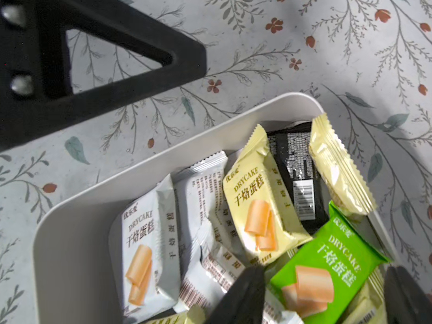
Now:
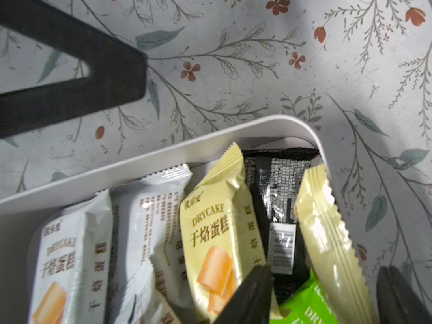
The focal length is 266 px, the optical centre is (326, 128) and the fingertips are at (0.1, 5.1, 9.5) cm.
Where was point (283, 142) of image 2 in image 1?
[293, 123]
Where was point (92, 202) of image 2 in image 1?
[158, 185]
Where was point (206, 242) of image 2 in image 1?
[247, 199]
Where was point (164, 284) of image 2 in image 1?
[220, 237]
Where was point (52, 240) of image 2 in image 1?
[132, 219]
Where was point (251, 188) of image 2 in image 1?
[275, 157]
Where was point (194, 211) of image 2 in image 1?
[234, 181]
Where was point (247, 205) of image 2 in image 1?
[274, 168]
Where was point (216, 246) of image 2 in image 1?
[256, 199]
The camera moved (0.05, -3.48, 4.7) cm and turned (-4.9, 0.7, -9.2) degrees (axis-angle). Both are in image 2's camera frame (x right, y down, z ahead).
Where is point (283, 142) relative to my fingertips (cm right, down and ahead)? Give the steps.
Match in image 1: (293, 123)
Lens distortion: small
Without the rotation = (293, 123) rotated by (4.9, -0.7, 9.2) degrees = (293, 95)
Disparity in y = 95 − 142 = -47 px
Pixels from centre = 95 − 128 = -33 px
Depth = (focal length × move down − pixels from centre × move ahead) ÷ disparity = (266 × (-3.48) − (-33) × 4.7) ÷ (-47) = (-925.68 − (-155.1)) ÷ (-47) = -770.58 ÷ (-47) = 16.4 cm
Right of the camera = (x − centre x) × depth ÷ focal length = (283 − 326) × 16.4 ÷ 266 = -2.7 cm
Down from the camera = (y − centre y) × depth ÷ focal length = (142 − 128) × 16.4 ÷ 266 = 0.9 cm
Offset = (right, down, depth) − fingertips = (-2.7, 0.9, 16.4) − (0.1, 5.1, 9.5) = (-2.8, -4.2, 6.9) cm
Would closing now pinch that exact spot? no
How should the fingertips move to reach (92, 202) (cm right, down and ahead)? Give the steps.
Match in image 1: (158, 185)
Lens distortion: small
Without the rotation = (158, 185) rotated by (4.9, -0.7, 9.2) degrees = (150, 134)
Disparity in y = 134 − 202 = -68 px
Pixels from centre = 134 − 128 = 6 px
Depth = (focal length × move down − pixels from centre × move ahead) ÷ disparity = (266 × (-3.48) − 6 × 4.7) ÷ (-68) = (-925.68 − 28.2) ÷ (-68) = -953.88 ÷ (-68) = 14.0 cm
Right of the camera ≈ -12.4 cm
Down from the camera ≈ 3.6 cm
Offset = (right, down, depth) − fingertips = (-12.4, 3.6, 14.0) − (0.1, 5.1, 9.5) = (-12.5, -1.5, 4.5) cm
Would closing now pinch that exact spot? no
